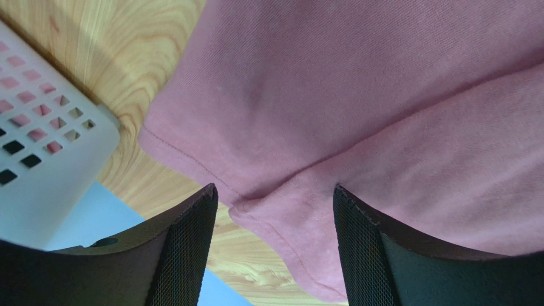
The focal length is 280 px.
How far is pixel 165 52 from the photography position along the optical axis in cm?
14.5

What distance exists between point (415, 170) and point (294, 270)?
0.13 m

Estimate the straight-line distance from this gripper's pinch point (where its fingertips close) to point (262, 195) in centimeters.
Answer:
3.8

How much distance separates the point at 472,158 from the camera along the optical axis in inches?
4.25

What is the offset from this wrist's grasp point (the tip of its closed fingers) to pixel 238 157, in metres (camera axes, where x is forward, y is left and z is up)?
(0.021, 0.022, 0.018)

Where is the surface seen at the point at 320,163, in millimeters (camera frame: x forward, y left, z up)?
(147, -24, -4)

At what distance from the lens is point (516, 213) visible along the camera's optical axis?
4.69 inches

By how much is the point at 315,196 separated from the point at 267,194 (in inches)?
1.47

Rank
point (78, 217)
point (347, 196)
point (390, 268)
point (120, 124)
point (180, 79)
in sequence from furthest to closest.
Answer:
point (78, 217) → point (120, 124) → point (180, 79) → point (347, 196) → point (390, 268)

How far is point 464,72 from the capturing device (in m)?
0.10

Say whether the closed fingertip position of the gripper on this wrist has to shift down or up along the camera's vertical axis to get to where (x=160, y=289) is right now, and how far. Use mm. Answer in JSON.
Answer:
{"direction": "down", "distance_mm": 18}

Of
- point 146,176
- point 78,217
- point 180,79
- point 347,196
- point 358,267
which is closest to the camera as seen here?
point 358,267

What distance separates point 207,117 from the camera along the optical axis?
0.16 m

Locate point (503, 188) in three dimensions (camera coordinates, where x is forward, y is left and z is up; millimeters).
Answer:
(112, -94, -13)

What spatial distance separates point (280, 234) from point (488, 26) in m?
0.16

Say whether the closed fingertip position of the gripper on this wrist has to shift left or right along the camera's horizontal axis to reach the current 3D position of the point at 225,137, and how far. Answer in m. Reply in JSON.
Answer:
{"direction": "left", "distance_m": 0.029}

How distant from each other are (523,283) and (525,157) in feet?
0.29

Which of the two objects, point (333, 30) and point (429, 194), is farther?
point (429, 194)

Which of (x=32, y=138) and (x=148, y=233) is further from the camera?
(x=32, y=138)

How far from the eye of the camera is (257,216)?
18.4 cm

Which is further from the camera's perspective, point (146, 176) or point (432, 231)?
point (146, 176)

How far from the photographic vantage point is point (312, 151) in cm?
14.7

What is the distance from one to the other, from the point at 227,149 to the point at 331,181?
66 millimetres

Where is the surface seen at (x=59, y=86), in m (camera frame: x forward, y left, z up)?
(0.177, 0.140, 0.045)

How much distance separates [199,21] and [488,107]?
0.397ft

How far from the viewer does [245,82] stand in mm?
134

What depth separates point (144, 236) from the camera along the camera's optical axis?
0.08 meters
